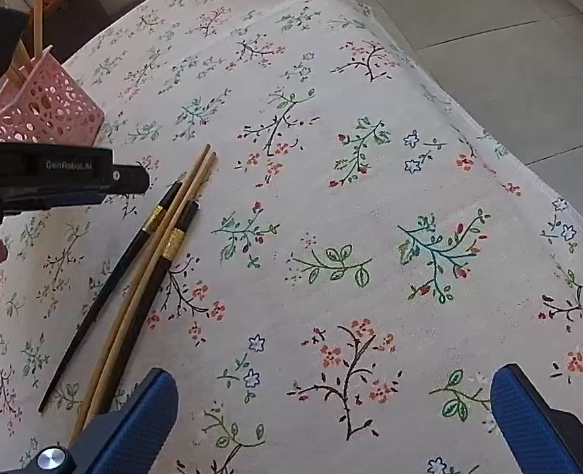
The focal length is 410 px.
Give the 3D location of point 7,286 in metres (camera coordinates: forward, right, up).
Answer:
(0.321, -0.275, -0.042)

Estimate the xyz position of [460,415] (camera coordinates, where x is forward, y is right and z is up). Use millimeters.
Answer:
(153, 72, -77)

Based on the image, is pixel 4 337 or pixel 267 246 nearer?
pixel 267 246

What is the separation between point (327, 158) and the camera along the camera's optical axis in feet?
0.798

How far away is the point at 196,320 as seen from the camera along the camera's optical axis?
8.85 inches

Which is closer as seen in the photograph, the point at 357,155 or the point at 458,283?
the point at 458,283

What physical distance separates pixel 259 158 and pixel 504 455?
220 mm

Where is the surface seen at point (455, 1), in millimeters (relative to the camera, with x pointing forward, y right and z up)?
(675, 314, 481)

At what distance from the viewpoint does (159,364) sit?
0.722 feet

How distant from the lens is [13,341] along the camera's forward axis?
284 mm

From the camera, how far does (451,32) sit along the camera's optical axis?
2.079 ft

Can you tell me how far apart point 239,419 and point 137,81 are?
0.353 meters

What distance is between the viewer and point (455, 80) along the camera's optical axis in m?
0.577

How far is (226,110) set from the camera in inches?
11.83

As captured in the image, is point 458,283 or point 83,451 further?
point 458,283

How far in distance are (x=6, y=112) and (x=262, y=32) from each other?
239mm

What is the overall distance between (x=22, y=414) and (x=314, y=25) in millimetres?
398

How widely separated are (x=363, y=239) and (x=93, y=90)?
1.260ft

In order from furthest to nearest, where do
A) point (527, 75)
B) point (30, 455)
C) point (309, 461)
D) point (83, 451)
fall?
1. point (527, 75)
2. point (30, 455)
3. point (309, 461)
4. point (83, 451)

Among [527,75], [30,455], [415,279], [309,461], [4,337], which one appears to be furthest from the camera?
[527,75]

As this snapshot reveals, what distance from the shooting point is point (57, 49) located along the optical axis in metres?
0.842

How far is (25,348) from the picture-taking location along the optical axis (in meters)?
0.274

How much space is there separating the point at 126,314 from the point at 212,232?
0.076 metres
